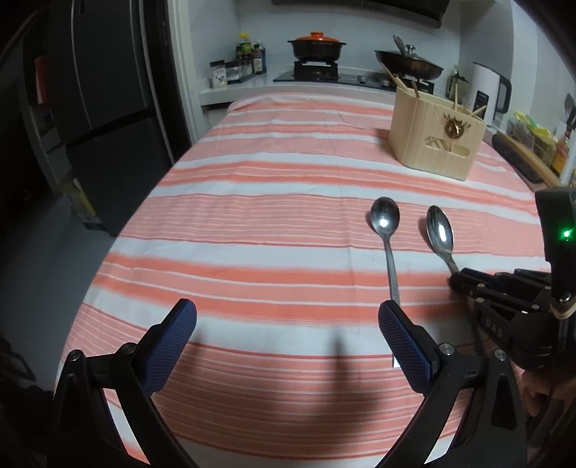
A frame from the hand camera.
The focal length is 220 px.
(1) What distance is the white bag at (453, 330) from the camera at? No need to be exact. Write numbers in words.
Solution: Can't see any white bag.
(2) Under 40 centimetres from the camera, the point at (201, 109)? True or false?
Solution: False.
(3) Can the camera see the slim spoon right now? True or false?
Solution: True.
